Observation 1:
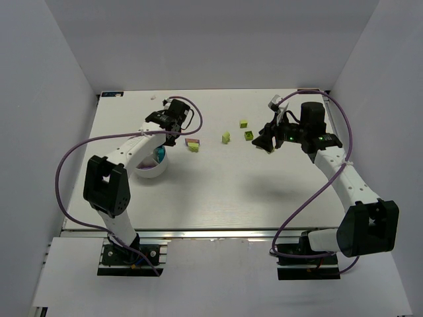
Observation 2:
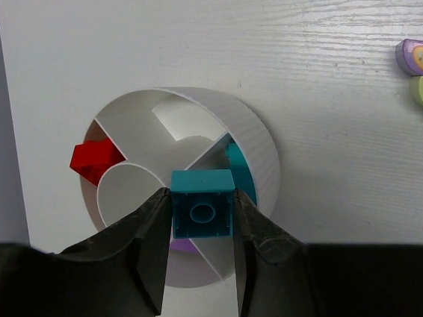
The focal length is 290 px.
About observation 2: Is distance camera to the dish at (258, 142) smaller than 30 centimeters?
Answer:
yep
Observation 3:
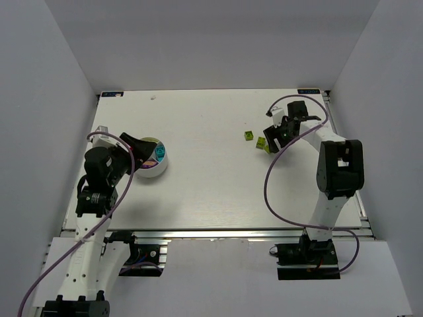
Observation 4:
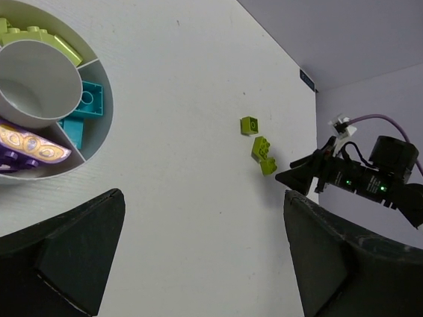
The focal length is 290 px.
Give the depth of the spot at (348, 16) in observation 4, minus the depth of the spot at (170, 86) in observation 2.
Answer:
41.0 centimeters
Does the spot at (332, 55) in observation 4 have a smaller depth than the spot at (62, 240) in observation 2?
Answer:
nope
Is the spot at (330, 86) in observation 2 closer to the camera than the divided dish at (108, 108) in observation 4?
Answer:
yep
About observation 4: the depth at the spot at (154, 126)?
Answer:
44.7 centimeters
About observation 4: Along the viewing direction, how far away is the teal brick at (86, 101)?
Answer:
29.3 centimeters
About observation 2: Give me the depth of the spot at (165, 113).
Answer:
26.9 centimeters
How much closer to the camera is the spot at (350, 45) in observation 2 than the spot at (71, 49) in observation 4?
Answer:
6.3 centimeters
